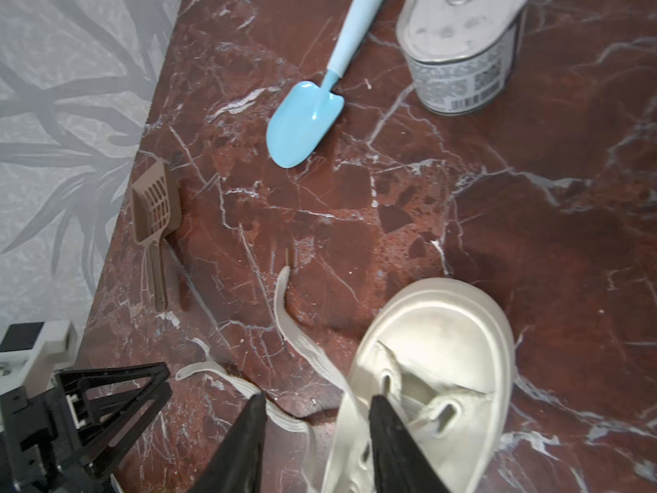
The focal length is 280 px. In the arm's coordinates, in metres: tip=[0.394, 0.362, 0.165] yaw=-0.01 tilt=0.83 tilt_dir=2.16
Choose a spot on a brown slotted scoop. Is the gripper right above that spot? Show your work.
Brown slotted scoop: at (154, 218)
Spot straight below the gripper: (393, 358)
Error right in the image ≈ -0.338 m
Error up in the image ≈ 0.147 m
Image right, in the arm's axes = (cos(yaw), sin(yaw)) = (cos(-0.01), sin(-0.01)) = (1.000, -0.010)
Image up, in the arm's axes = (-sin(yaw), cos(yaw)) = (0.010, 1.000)
Move = error right · image right + error up · image up = -0.338 · (1.000, -0.010) + 0.147 · (0.010, 1.000) = (-0.337, 0.150) m
Target = tip + move = (0.394, 0.362) + (-0.337, 0.150) = (0.057, 0.512) m
Length of the move = √((-0.337)² + 0.150²) = 0.369 m
Lined up (within 0.02 m)? 0.369 ≥ 0.02, so no
